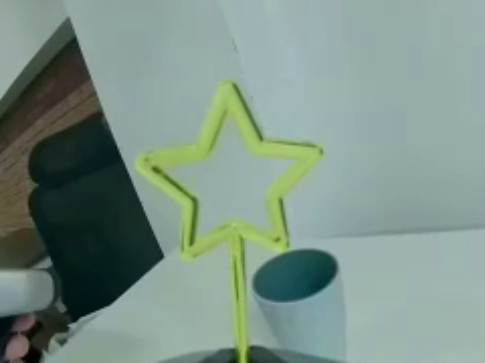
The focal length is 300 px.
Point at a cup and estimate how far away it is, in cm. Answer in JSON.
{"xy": [296, 289], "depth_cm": 29.9}
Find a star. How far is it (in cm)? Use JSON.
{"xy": [148, 170], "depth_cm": 12.0}
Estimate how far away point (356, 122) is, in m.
0.592
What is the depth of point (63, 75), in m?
1.002
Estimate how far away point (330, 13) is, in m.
0.520
